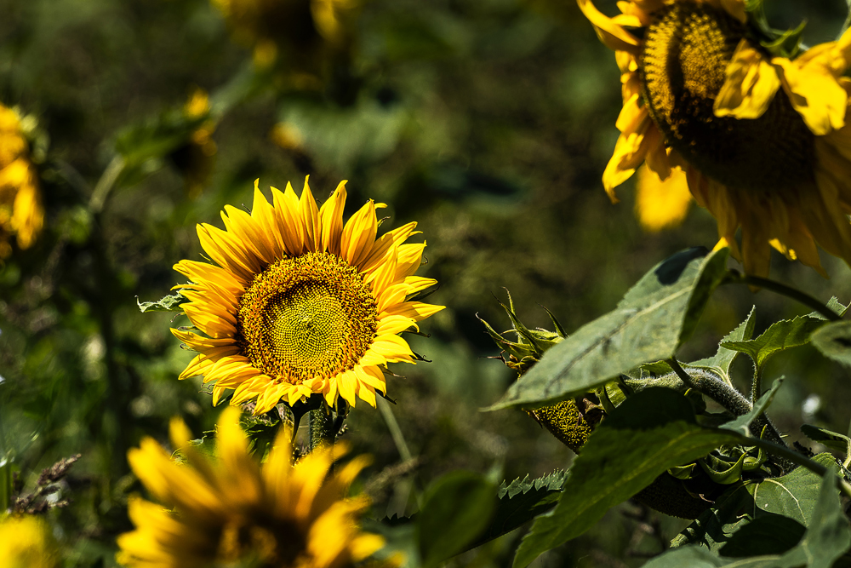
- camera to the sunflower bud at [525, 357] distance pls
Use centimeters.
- 58.1 cm
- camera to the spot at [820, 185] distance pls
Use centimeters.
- 59.3 cm
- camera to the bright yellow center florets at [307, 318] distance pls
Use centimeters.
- 66.0 cm
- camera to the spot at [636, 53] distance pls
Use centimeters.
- 64.5 cm
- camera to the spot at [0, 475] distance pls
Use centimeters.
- 66.1 cm
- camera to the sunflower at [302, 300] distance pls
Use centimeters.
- 66.7 cm
